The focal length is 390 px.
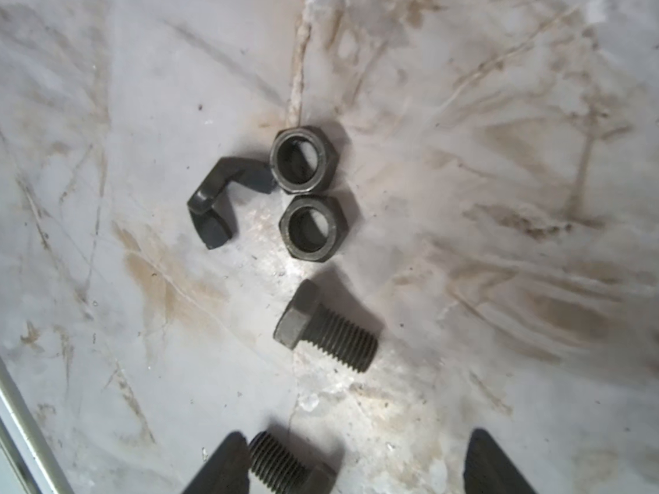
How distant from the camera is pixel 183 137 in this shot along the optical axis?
0.515 ft

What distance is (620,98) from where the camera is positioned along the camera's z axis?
109 mm

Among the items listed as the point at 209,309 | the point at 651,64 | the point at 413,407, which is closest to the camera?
the point at 651,64

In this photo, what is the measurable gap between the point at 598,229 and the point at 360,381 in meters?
0.095

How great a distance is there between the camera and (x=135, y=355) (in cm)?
18.1

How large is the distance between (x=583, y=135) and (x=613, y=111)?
10 millimetres

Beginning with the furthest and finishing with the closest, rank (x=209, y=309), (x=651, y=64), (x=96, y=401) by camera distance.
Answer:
(x=96, y=401), (x=209, y=309), (x=651, y=64)

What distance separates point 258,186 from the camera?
143 mm

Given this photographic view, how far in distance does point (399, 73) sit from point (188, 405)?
0.498 feet

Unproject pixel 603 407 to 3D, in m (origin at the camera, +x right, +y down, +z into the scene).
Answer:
(0.090, 0.049, 0.124)

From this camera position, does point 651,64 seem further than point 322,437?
No

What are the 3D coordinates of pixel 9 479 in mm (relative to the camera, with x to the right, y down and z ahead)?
(-162, 110, 218)

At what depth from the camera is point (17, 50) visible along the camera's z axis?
176mm

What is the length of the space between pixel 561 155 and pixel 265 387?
0.440 ft

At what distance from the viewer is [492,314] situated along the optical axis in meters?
0.130

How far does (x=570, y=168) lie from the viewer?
0.116m

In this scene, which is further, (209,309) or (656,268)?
(209,309)

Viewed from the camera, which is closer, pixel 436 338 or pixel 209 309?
pixel 436 338

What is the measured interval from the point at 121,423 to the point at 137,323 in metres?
0.047

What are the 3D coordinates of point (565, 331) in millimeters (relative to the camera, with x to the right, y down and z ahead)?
(78, 26, 124)

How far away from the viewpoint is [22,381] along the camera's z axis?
0.672ft

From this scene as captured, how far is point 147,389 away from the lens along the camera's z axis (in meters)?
0.182

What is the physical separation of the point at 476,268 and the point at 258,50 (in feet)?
0.347
